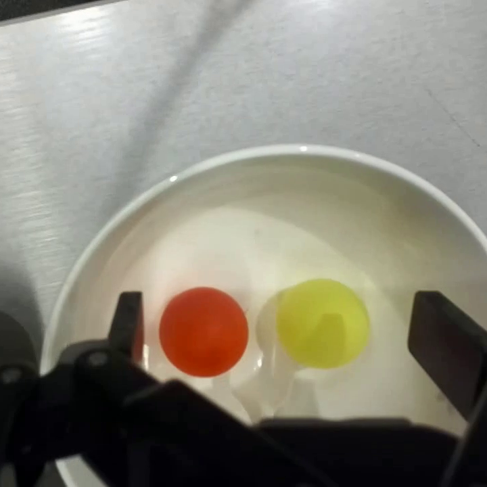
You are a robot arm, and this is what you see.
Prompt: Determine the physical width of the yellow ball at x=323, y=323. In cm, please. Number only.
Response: 3.9

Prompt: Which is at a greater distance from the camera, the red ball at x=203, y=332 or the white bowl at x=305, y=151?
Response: red ball

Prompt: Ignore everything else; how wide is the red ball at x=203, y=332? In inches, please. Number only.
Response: 1.5

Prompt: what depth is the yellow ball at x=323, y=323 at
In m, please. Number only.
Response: 0.213

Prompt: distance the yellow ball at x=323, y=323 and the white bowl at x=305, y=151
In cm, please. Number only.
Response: 8.3

